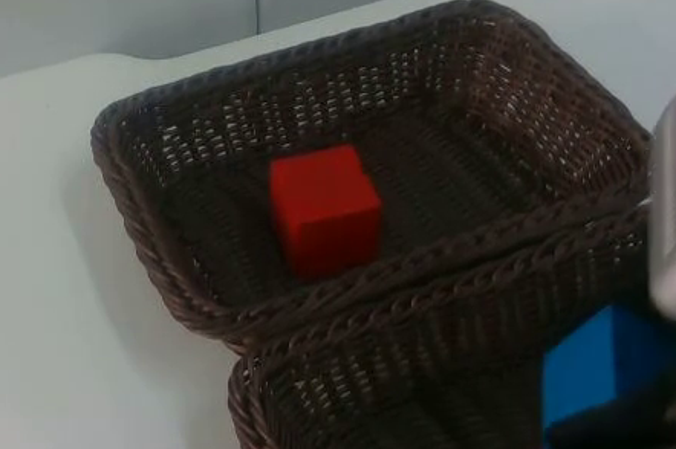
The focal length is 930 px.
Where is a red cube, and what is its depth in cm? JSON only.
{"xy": [326, 205], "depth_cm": 50.7}
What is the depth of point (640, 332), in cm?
38.7
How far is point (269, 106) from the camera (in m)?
0.594
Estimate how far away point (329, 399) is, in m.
0.482
